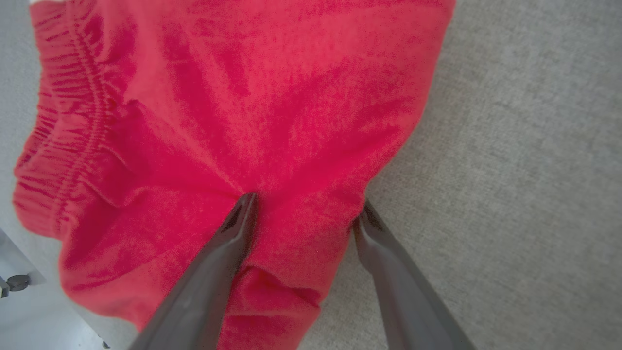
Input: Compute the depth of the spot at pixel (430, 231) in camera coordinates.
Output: 0.092 m
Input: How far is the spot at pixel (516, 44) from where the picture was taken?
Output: 0.083 m
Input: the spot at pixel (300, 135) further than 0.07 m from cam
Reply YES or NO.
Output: YES
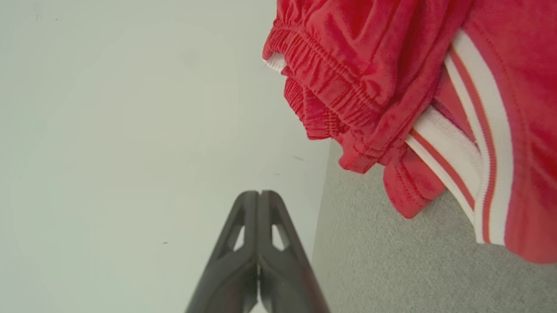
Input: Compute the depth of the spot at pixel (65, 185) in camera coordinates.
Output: 0.634 m
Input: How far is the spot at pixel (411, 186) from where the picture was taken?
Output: 0.203 m
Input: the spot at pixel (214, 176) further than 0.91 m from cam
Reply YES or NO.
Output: NO
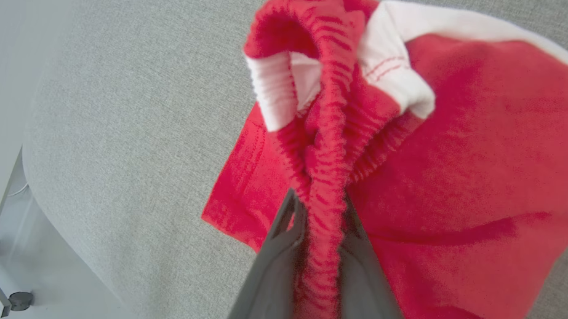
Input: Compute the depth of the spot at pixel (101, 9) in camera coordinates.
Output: 0.332 m
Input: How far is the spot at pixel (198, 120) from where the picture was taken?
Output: 0.238 m
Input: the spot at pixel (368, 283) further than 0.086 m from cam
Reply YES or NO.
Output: NO
